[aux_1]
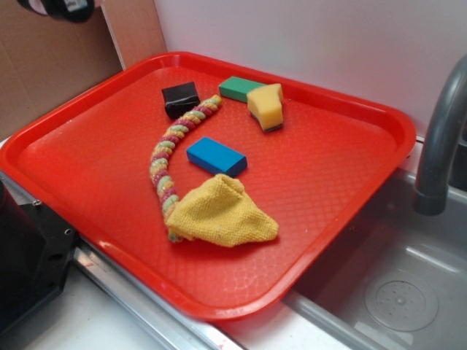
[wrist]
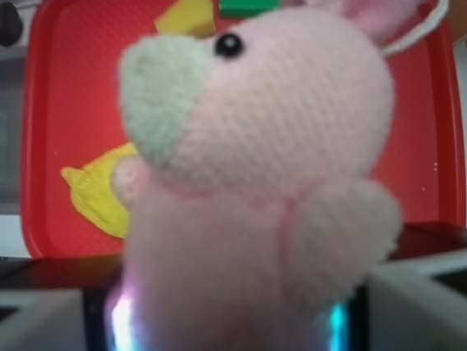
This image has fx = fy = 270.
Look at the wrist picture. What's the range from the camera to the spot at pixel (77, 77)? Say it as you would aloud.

twenty-seven centimetres

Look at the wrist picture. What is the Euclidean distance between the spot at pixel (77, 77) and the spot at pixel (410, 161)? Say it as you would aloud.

thirty-five centimetres

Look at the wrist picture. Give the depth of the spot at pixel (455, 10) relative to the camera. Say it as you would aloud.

twenty-three centimetres

